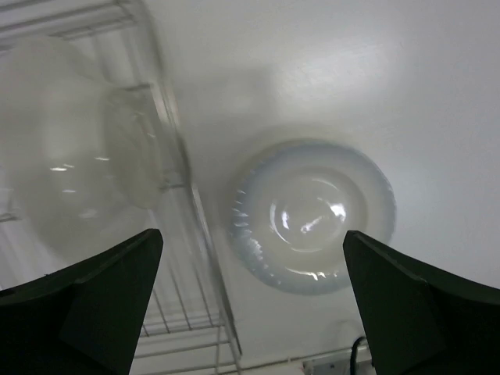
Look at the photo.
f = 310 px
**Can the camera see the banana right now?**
Nope

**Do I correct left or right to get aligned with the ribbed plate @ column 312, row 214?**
Confirmed: right.

